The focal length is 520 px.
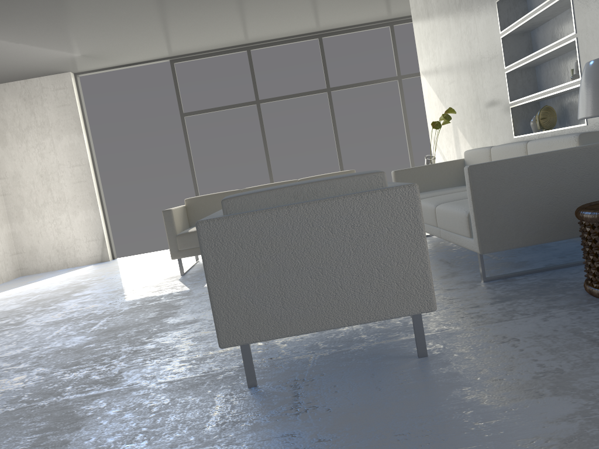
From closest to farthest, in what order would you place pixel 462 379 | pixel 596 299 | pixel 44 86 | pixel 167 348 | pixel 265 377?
pixel 462 379, pixel 265 377, pixel 596 299, pixel 167 348, pixel 44 86

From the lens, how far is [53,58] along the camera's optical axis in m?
5.98

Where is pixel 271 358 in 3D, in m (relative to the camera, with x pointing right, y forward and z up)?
(-0.11, 2.03, -0.52)

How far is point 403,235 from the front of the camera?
1718 millimetres

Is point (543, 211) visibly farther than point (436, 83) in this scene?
No

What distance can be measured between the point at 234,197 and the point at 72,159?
18.9 feet

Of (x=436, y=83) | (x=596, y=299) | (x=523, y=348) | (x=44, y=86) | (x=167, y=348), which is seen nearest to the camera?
(x=523, y=348)

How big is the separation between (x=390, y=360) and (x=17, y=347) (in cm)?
224

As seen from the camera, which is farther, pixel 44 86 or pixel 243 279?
pixel 44 86

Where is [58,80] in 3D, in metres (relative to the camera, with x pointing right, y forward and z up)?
(-3.11, 6.68, 1.86)

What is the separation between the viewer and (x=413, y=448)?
1235 mm

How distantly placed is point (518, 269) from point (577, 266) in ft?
0.91

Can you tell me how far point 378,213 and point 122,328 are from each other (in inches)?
74.2

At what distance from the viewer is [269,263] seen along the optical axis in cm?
172

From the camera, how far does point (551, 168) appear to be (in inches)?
98.6

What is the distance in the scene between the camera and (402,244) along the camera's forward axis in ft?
5.64

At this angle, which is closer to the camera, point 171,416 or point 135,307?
point 171,416

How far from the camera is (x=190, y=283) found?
13.4ft

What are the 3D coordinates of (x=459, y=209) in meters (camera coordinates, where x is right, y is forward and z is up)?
(0.84, 2.73, 0.08)

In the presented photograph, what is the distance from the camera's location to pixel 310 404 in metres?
1.57

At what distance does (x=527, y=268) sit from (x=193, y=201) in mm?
3281

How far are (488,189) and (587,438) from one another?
152 centimetres

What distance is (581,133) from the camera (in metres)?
2.60
